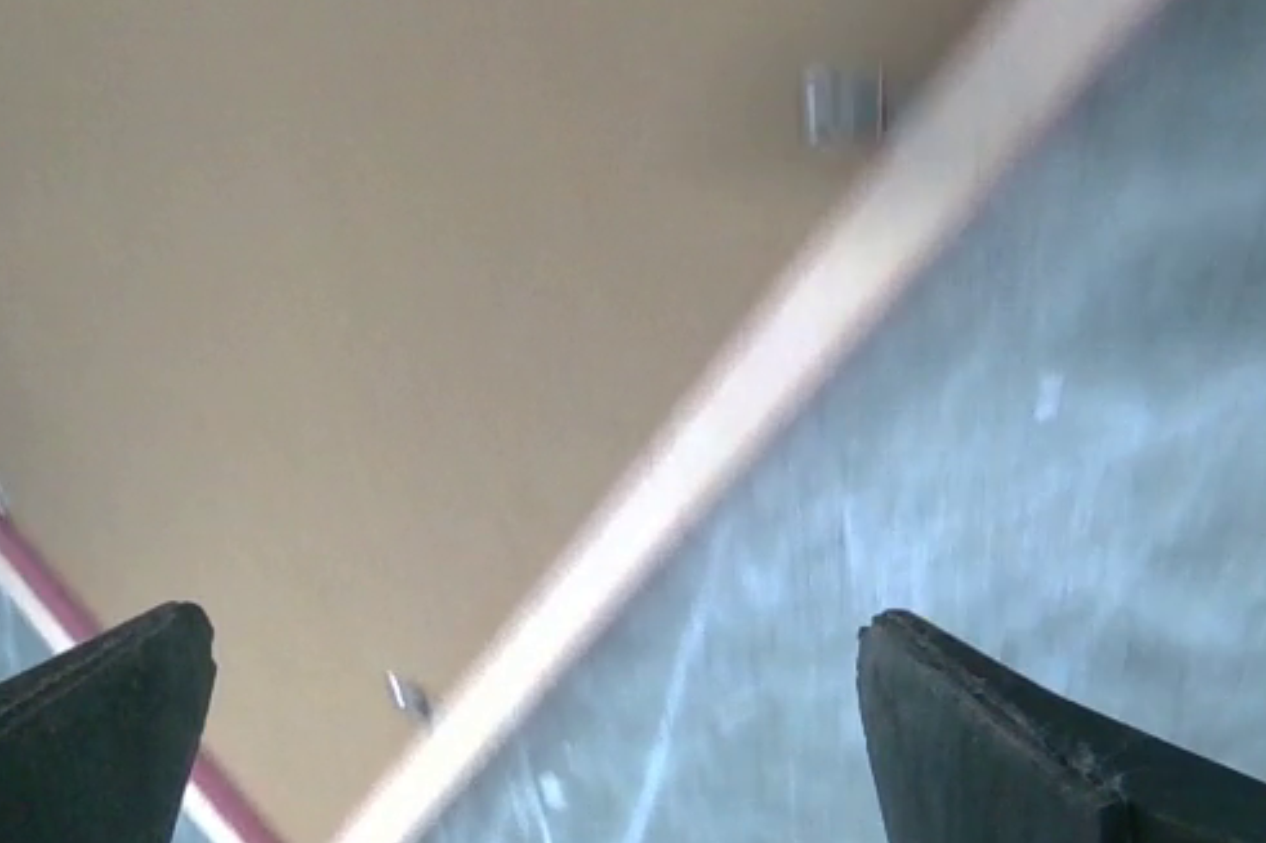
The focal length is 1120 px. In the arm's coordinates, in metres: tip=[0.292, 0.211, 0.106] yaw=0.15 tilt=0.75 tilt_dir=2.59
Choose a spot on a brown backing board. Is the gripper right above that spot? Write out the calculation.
Brown backing board: pixel (607, 176)
Spot straight below the gripper: (833, 422)
Offset right in the image ≈ -0.052 m
Offset up in the image ≈ 0.043 m
Image right, in the arm's axes = (cos(yaw), sin(yaw)) = (cos(0.15), sin(0.15)) = (0.989, 0.149)
Image up, in the arm's axes = (-sin(yaw), cos(yaw)) = (-0.149, 0.989)
Move = offset right × image right + offset up × image up = -0.052 × (0.989, 0.149) + 0.043 × (-0.149, 0.989) = (-0.058, 0.035) m
Goal = tip + move = (0.292, 0.211) + (-0.058, 0.035) = (0.234, 0.246) m
Distance to move = √((-0.058)² + 0.035²) = 0.068 m
Lined up (within 0.02 m)? 0.068 ≥ 0.02, so no
